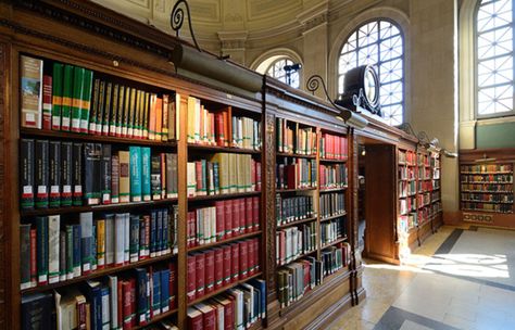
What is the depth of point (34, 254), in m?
1.14
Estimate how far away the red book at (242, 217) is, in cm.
208.8
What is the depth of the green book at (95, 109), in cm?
132.8
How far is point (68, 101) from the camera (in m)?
1.23
